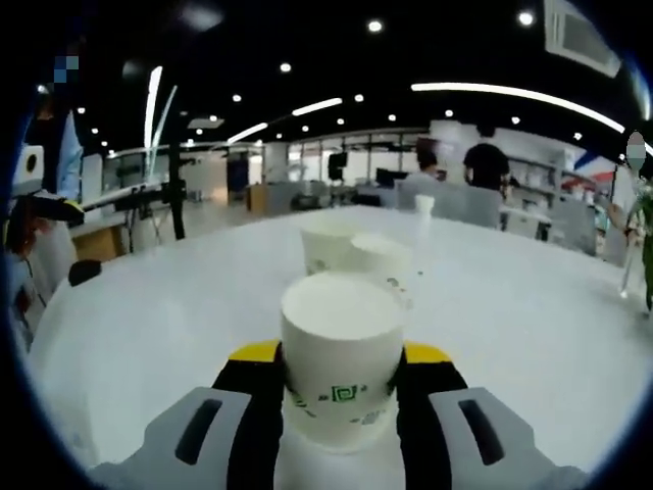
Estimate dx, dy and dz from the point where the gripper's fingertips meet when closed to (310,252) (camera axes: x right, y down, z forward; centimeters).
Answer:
(-3.7, -5.0, 8.1)

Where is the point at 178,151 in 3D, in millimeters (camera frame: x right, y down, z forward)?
(-489, -295, 482)

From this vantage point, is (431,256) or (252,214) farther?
(252,214)

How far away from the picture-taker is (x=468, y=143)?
372.8 centimetres

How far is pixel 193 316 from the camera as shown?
18.3 cm

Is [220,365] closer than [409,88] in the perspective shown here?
Yes

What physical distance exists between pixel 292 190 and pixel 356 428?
571.5 cm

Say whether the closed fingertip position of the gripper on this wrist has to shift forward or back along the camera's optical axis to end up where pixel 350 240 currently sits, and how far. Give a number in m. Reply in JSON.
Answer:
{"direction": "forward", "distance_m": 0.046}

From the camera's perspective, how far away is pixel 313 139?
211.75 inches

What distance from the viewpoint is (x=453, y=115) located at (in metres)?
3.726

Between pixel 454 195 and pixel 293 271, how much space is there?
3.232 ft

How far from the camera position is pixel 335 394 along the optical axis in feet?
0.235

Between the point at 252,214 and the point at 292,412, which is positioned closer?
the point at 292,412

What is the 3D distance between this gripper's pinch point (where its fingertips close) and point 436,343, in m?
0.091

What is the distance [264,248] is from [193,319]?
23.5 centimetres

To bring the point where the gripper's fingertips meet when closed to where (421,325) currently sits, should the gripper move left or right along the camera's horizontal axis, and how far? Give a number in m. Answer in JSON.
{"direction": "right", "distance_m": 0.072}

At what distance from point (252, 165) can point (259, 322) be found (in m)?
5.991

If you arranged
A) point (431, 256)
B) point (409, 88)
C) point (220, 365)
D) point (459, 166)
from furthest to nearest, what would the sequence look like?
point (409, 88) > point (459, 166) > point (431, 256) > point (220, 365)

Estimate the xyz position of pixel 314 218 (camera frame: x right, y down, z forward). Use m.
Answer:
(-0.073, -0.093, 0.698)

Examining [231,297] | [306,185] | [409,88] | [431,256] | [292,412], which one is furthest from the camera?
[306,185]

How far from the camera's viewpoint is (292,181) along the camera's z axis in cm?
553.3

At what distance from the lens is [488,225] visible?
2.794 feet

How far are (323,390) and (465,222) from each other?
1.095m

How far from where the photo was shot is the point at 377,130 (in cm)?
508.3

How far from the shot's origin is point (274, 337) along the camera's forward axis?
173 mm

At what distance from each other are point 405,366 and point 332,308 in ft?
0.144

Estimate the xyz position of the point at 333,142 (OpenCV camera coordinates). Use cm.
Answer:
(-11.1, -284.2, 536.9)
